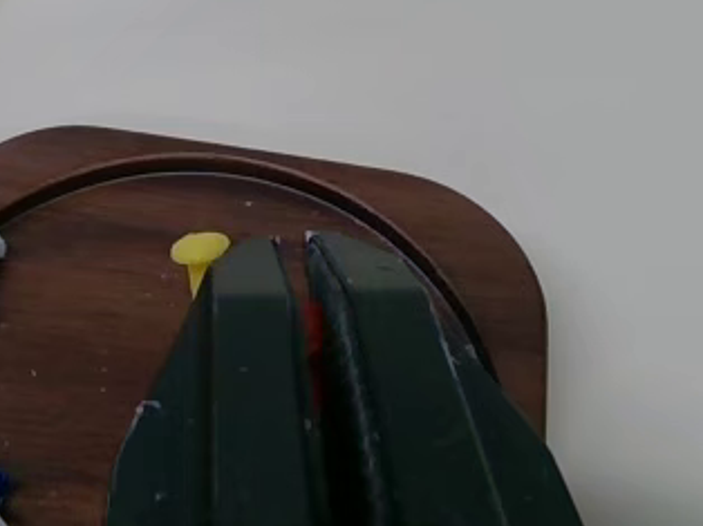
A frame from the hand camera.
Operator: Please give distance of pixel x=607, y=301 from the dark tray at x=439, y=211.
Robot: 3.0 centimetres.
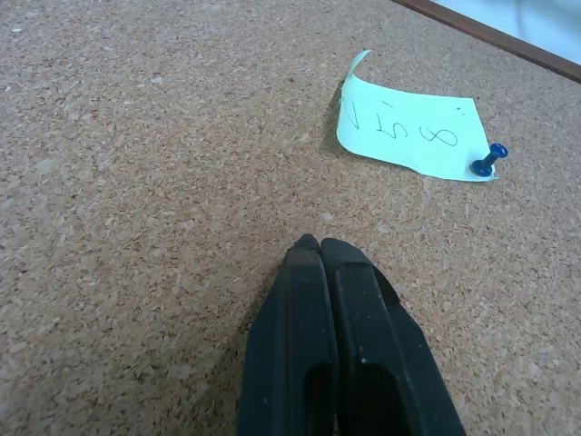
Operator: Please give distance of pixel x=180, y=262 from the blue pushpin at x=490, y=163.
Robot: 12.1 centimetres.
